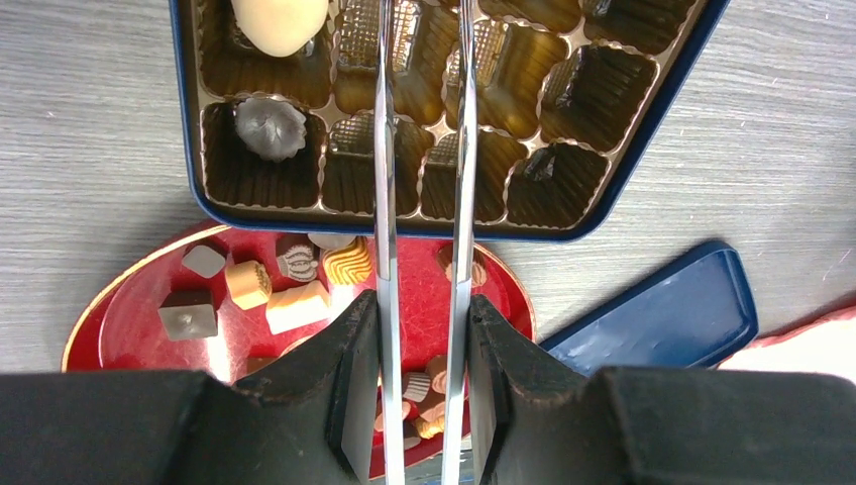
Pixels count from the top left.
Query: What's the depth to the chocolate at (186, 312)?
Result: 9.4 inches
Query: In the real world, how wide is the chocolate at (186, 312)?
Result: 1.1 inches
Query: Which object has the greater depth, the blue tray at (678, 322) or the red plate at (117, 341)?
Result: the blue tray
